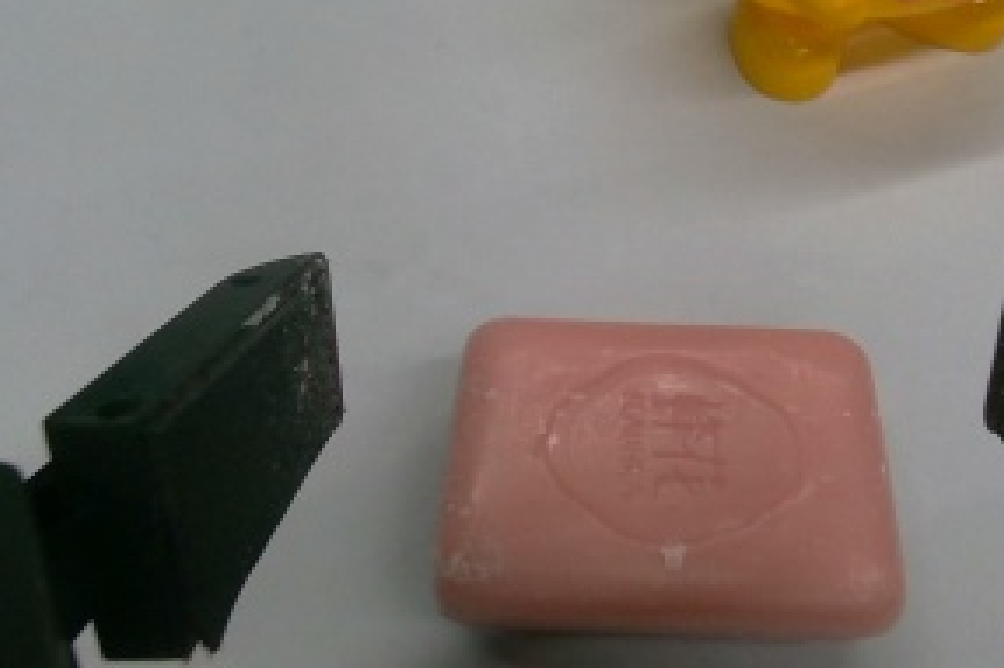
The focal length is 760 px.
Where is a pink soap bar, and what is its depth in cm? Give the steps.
Location: (666, 498)
Endpoints: (452, 471), (885, 485)
Span in the image = sqrt((885 - 452)**2 + (485 - 471)**2) = 433 px
True span ~ 7.3 cm
Distance = focal length * true span / span in the image = 760 * 7.3 / 433 = 12.8 cm
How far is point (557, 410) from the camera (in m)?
0.133
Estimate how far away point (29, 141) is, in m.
0.204
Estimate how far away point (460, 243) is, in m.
0.187
